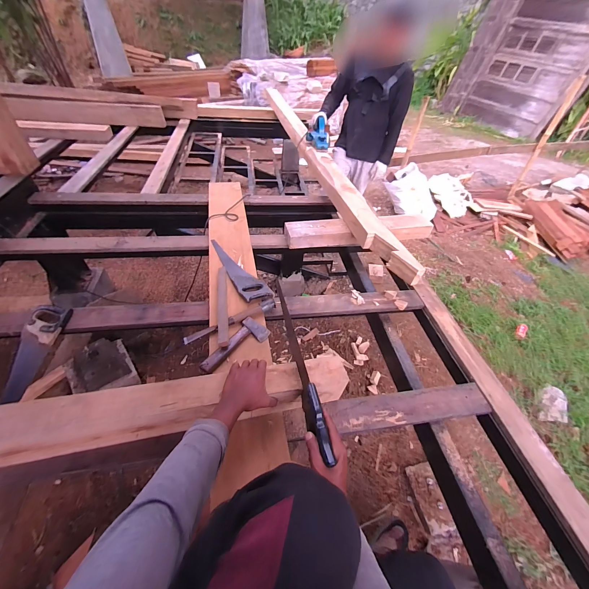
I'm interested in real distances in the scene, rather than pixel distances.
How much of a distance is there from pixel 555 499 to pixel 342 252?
1.19 meters

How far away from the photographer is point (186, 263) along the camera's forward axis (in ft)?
7.78

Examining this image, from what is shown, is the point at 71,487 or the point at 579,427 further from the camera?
the point at 579,427

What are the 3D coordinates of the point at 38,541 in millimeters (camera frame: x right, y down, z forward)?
(-1141, 1099, 1188)

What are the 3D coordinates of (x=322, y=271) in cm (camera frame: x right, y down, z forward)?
(24.8, -20.6, 239.2)

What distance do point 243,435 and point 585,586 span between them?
84.6 cm

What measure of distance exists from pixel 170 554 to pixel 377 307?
36.83 inches

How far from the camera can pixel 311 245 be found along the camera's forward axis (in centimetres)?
129.2

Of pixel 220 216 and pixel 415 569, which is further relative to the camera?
pixel 220 216

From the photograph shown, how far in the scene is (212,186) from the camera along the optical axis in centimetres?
166.0

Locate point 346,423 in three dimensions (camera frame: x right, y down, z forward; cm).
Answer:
(14.5, 36.0, 74.6)

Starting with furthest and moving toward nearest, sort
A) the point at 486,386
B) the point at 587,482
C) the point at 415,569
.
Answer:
the point at 587,482 > the point at 486,386 > the point at 415,569

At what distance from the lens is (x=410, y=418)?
780mm

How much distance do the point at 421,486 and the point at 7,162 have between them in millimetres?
2567

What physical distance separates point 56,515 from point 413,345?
7.094 feet

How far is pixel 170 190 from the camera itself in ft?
6.34

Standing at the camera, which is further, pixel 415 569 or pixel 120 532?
pixel 415 569

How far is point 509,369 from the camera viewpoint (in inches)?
73.60

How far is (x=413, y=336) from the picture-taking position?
1.94 meters

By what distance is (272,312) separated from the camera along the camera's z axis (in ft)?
3.34

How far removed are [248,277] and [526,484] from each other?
1.06 meters

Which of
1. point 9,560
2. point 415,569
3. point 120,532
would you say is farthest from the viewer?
point 9,560

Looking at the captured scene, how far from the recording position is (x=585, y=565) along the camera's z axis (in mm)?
600
